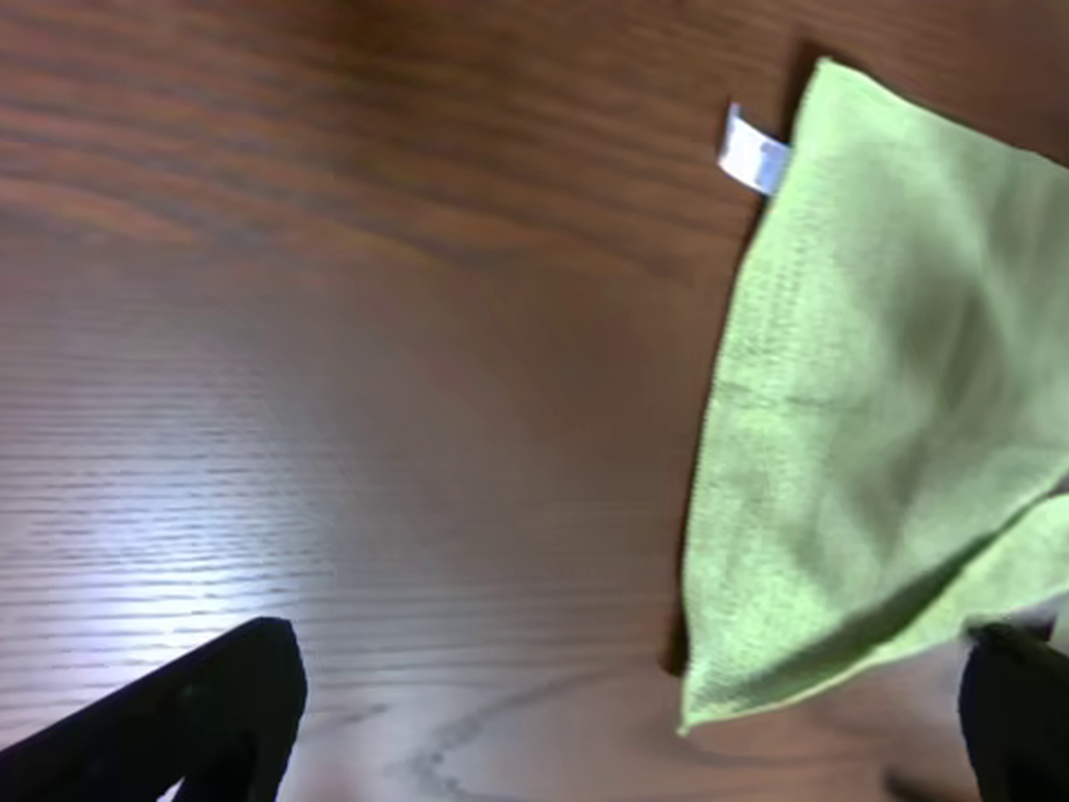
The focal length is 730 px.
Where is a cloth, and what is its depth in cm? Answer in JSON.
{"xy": [967, 288], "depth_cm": 37.5}
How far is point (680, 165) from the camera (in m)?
0.299
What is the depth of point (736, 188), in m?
0.311
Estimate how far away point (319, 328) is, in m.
0.258
